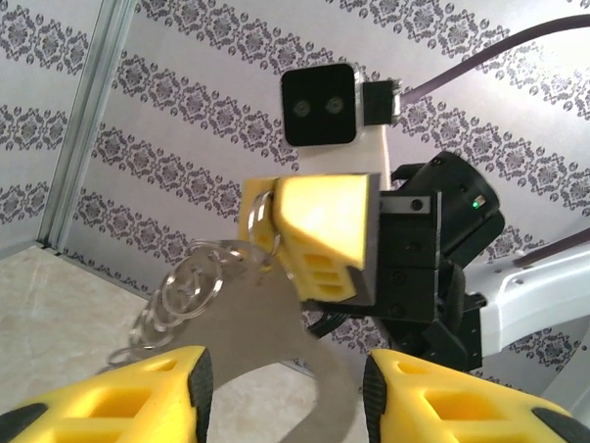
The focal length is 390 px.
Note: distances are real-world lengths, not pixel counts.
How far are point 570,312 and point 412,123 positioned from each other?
422mm

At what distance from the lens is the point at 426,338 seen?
260mm

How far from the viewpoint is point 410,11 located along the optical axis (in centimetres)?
61.1

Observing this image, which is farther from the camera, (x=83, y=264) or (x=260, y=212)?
(x=83, y=264)

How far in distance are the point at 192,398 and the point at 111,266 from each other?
76.7 centimetres

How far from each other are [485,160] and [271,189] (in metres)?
0.622

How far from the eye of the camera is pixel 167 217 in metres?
0.726

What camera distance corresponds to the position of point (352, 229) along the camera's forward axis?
13.4 centimetres

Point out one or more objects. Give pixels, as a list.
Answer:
- chain (178,296)

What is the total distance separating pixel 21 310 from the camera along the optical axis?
1.698ft

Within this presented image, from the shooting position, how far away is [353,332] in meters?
0.729

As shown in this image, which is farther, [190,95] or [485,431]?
[190,95]

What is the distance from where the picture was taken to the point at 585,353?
39.0 cm

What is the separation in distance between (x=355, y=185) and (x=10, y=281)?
62.3 cm

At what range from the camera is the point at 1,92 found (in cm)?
52.1

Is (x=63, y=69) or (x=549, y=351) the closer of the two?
(x=63, y=69)

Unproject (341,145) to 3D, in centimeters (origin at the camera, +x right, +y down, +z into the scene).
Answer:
(2.5, -4.1, 20.9)

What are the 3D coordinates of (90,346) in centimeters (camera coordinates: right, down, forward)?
(-27.9, 17.0, 51.1)
